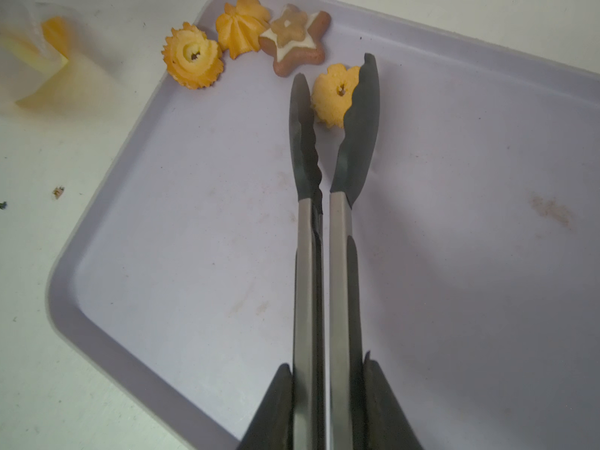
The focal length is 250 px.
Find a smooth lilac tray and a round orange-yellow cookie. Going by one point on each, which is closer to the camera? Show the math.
Smooth lilac tray: at (503, 214), depth ≈ 14.7 cm
Round orange-yellow cookie: at (333, 88), depth ≈ 16.8 cm
Compare the depths: 14.7 < 16.8
Closer: smooth lilac tray
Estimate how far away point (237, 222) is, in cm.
17.2
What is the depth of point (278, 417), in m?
0.069
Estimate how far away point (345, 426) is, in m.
0.064
